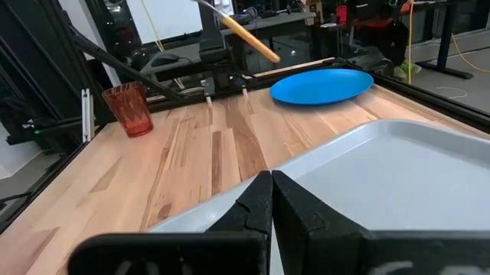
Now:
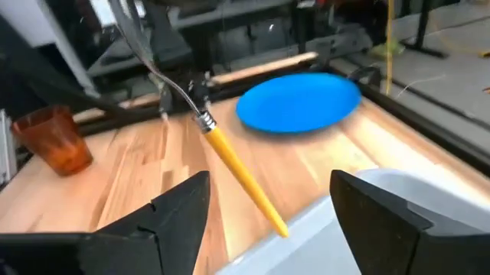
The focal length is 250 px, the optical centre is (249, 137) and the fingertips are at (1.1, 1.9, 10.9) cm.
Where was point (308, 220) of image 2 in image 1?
[328, 148]
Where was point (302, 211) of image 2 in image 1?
[321, 143]
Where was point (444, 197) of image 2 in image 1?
[435, 132]
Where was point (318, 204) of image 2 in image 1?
[336, 139]
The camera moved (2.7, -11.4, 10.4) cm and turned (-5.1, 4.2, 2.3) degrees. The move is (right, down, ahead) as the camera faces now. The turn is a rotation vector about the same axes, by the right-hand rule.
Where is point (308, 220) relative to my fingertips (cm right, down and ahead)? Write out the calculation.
Match in image 1: (328, 148)
Lens distortion: small
Without the rotation = (328, 148) rotated by (5.1, -4.2, -2.3) degrees = (308, 123)
Parallax in y = 123 - 220 = -97 px
Pixels from centre = 123 - 137 = -14 px
Depth = (focal length · move down - pixels from centre · move ahead) / parallax = (250 · (-11.4) - (-14) · 10.4) / (-97) = (-2850 - (-145.6)) / (-97) = -2704.4 / (-97) = 27.9 cm
Right of the camera ≈ 6.7 cm
Down from the camera ≈ 9.3 cm
Offset = (right, down, depth) - fingertips = (6.7, 9.3, 27.9) - (1.1, 1.9, 10.9) = (5.6, 7.4, 17.0) cm
Between the fingers? no
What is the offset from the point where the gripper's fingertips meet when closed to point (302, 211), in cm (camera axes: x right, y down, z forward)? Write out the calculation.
Match in image 1: (321, 143)
Lens distortion: small
Without the rotation = (321, 143) rotated by (5.1, -4.2, -2.3) degrees = (301, 118)
Parallax in y = 118 - 211 = -93 px
Pixels from centre = 118 - 137 = -19 px
Depth = (focal length · move down - pixels from centre · move ahead) / parallax = (250 · (-11.4) - (-19) · 10.4) / (-93) = (-2850 - (-197.6)) / (-93) = -2652.4 / (-93) = 28.5 cm
Right of the camera = (x - centre x) · depth / focal length = (302 - 249) · 28.5 / 250 = 6.0 cm
Down from the camera = (y - centre y) · depth / focal length = (211 - 137) · 28.5 / 250 = 8.4 cm
Offset = (right, down, depth) - fingertips = (6.0, 8.4, 28.5) - (1.1, 1.9, 10.9) = (4.9, 6.5, 17.6) cm
Between the fingers? no
